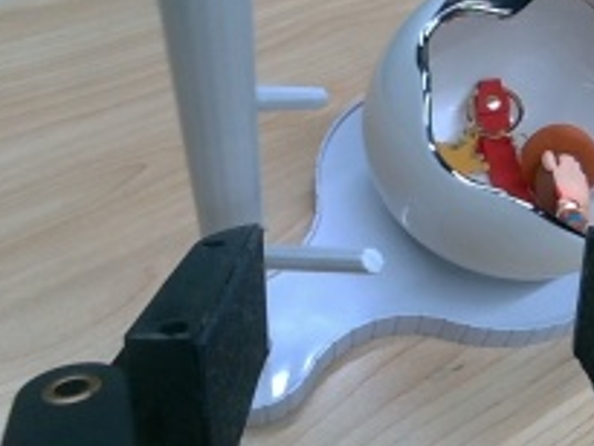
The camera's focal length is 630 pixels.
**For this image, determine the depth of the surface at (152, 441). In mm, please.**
Somewhere near 76 mm.

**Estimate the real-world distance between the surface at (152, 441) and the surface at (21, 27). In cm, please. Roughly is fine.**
38 cm

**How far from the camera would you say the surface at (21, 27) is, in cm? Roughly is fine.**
40 cm from the camera.

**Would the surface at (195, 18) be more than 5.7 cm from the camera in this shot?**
Yep.

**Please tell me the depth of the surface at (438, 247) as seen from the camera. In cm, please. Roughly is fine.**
About 25 cm.

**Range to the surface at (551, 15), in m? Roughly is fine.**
Maybe 0.28 m.

